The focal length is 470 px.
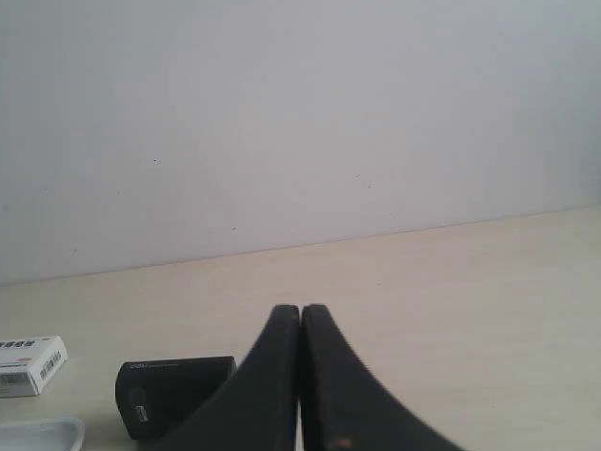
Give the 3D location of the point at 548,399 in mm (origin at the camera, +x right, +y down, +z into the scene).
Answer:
(215, 150, 418)

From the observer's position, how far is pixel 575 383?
16.89 inches

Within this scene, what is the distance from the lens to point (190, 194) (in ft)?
2.348

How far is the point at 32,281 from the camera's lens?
2.514 ft

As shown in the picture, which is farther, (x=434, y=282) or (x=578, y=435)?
(x=434, y=282)

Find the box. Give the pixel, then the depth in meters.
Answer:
(28, 364), 0.516 meters

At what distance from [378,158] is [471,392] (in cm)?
35.9

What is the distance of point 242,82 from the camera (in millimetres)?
640

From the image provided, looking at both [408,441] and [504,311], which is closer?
[408,441]

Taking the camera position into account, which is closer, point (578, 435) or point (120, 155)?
point (578, 435)

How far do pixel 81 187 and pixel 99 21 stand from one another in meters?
0.241

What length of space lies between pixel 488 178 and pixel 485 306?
0.240 meters

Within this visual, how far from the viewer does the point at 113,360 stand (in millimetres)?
556

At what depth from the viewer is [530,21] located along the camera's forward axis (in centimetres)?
61.1

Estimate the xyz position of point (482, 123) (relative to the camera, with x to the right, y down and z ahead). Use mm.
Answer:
(259, -145, 669)

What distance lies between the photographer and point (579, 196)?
727mm

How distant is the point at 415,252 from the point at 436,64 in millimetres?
262

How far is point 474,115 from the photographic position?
664mm
